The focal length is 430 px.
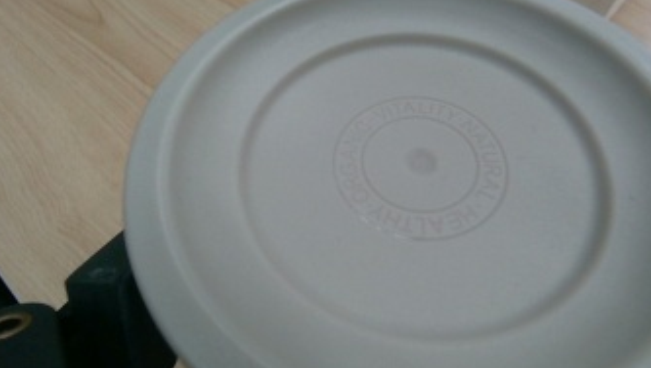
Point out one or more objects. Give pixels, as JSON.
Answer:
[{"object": "round lid", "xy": [436, 196]}]

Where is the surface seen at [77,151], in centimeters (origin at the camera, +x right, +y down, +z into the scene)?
(-10.5, -1.4, 18.8)

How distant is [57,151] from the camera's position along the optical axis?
0.188 m

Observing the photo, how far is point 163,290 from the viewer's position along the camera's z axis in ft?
0.205

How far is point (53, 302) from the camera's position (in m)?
0.152

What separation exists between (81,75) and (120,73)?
18 mm

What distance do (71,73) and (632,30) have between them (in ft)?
0.957

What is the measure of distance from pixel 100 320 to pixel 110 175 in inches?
5.06

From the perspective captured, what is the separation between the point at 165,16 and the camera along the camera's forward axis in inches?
9.27

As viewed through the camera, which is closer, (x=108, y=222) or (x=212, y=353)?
(x=212, y=353)

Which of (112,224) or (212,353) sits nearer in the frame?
(212,353)

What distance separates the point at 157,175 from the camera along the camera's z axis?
0.236 ft

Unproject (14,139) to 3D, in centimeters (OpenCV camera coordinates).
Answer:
(-13.4, -1.9, 19.3)

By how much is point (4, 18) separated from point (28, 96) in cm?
6.7

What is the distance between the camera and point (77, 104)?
20.3 cm

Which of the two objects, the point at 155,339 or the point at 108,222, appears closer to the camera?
the point at 155,339

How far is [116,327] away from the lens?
66 mm

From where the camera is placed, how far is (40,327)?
61 millimetres
